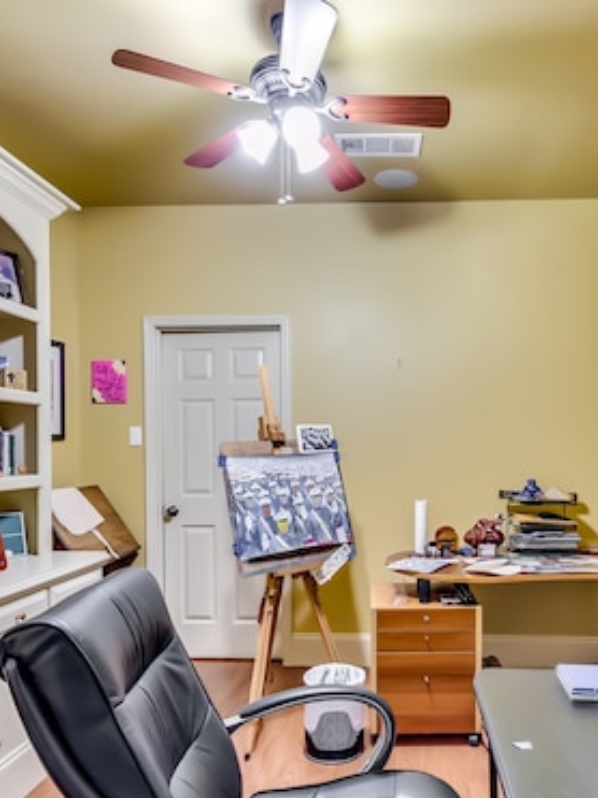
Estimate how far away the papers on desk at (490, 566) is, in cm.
257.0
